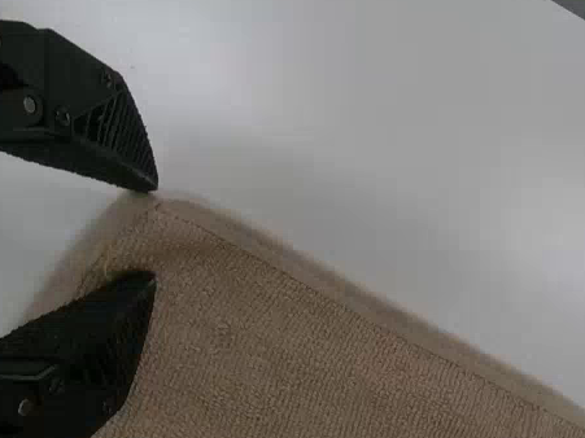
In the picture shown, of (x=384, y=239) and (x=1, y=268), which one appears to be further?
(x=384, y=239)

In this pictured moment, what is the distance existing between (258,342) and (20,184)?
0.110m

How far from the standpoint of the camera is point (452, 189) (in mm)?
239

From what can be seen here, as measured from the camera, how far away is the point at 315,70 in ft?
0.819

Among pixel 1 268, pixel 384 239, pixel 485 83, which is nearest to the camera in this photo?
pixel 1 268

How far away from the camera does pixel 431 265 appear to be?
0.223 meters

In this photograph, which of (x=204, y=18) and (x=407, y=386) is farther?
(x=204, y=18)

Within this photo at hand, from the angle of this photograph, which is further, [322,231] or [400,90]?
[400,90]

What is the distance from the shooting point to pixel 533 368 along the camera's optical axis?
0.214m

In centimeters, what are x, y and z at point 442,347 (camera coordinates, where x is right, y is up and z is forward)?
(6.4, -5.5, 21.1)

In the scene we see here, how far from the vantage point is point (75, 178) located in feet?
0.685

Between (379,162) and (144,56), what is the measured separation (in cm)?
11.5

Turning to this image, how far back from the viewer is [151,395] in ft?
0.612

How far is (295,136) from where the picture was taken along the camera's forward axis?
234mm

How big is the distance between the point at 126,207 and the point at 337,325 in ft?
0.318

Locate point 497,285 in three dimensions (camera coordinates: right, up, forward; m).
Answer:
(0.094, -0.031, 0.225)

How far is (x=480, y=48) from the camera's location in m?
0.275

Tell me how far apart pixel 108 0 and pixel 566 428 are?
279 millimetres

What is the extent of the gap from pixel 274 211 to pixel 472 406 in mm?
116

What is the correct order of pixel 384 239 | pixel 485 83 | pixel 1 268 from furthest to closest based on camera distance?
pixel 485 83 > pixel 384 239 > pixel 1 268

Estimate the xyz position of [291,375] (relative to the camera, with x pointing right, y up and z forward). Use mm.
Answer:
(0, -61, 196)

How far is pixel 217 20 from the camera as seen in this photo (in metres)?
0.249

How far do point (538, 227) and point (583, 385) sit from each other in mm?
76
